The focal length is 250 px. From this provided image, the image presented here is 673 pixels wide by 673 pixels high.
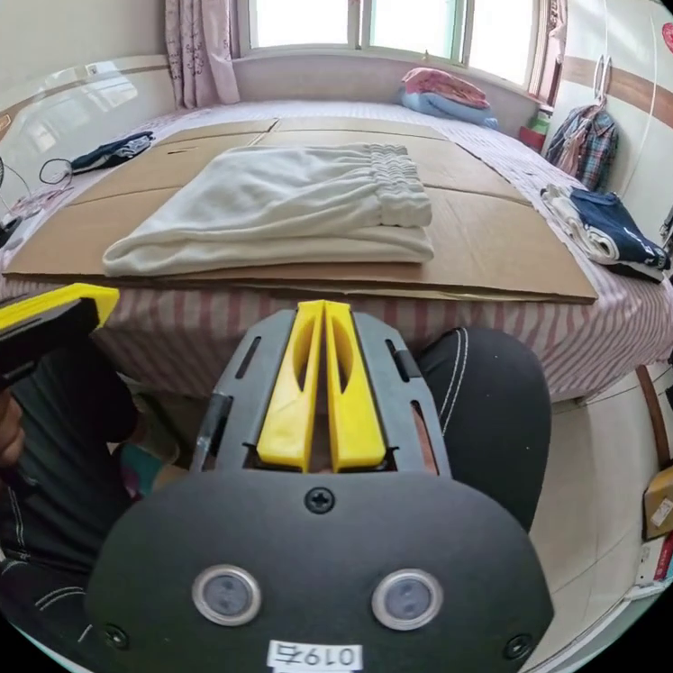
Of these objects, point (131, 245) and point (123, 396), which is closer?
point (131, 245)

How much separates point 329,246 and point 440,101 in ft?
6.880

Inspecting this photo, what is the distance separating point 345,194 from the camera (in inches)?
12.21

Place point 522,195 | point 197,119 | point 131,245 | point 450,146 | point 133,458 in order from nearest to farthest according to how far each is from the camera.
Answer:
1. point 131,245
2. point 133,458
3. point 522,195
4. point 450,146
5. point 197,119

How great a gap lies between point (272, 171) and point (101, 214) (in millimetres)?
454

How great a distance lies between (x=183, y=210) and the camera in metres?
0.330

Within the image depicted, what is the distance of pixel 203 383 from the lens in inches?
19.49

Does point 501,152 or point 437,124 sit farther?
point 437,124

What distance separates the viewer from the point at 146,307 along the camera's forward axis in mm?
318

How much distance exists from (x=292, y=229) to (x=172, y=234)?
177 millimetres

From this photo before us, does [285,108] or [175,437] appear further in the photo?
[285,108]

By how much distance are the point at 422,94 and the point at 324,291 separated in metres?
2.140

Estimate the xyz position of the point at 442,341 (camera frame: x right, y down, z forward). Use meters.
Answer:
(0.144, 0.009, 0.328)

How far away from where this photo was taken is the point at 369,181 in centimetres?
32.8

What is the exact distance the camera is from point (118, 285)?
30.0cm

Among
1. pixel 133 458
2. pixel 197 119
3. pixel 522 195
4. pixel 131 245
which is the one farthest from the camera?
pixel 197 119

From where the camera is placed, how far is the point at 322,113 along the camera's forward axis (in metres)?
1.158

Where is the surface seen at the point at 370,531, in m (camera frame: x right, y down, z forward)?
(0.008, 0.040, 0.044)

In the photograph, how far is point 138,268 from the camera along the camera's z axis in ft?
0.906

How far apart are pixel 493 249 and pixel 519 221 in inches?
7.07

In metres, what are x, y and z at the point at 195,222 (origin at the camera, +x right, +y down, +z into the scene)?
(-0.204, -0.162, 0.309)

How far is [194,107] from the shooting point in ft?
4.982

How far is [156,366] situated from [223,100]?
2.603 m
